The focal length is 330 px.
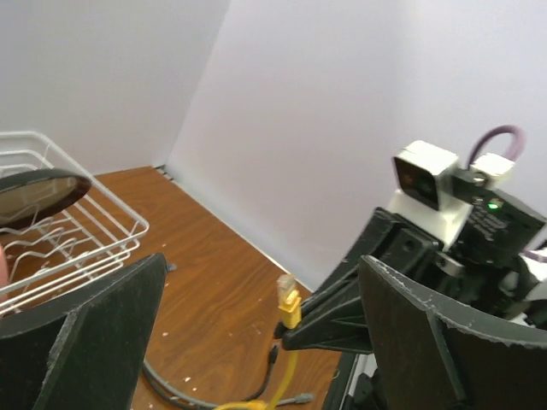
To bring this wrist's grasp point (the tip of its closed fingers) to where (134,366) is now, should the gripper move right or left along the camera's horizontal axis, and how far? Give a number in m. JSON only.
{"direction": "left", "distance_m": 0.042}

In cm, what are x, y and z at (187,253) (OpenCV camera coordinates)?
(-20.2, 10.0, 73.5)

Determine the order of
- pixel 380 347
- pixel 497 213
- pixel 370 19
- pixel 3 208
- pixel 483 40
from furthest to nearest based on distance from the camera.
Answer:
pixel 370 19, pixel 483 40, pixel 3 208, pixel 497 213, pixel 380 347

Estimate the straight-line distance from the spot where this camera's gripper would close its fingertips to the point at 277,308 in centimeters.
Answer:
61.9

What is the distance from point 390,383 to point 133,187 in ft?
2.739

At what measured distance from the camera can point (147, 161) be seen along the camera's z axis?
93.7 centimetres

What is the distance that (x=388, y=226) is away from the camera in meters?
0.253

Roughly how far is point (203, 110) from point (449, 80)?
0.613 m

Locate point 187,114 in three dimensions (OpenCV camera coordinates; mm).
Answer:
(-261, -268, 950)

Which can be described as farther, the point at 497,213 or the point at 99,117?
the point at 99,117

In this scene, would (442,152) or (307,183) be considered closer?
(442,152)

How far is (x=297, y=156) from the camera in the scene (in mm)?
846

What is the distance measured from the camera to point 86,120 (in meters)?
0.687

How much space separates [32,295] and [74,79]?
38.7 centimetres

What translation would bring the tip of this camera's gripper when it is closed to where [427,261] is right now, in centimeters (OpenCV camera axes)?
(11.5, 1.4, 8.9)

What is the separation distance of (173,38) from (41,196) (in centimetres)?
45.1

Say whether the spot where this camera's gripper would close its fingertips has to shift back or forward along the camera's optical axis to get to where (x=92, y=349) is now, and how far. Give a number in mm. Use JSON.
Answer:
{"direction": "back", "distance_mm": 59}

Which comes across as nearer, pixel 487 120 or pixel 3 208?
pixel 3 208

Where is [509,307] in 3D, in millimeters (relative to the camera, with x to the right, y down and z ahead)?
(221, 96, 315)

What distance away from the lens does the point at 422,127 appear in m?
0.713

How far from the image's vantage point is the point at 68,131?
2.191 feet

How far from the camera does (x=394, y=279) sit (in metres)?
0.110

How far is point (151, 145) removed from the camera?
91.2 cm

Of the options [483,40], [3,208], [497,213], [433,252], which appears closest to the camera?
[433,252]

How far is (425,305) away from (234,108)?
86.5 centimetres

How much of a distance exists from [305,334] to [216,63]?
81.9cm

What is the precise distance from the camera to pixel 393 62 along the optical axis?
2.318ft
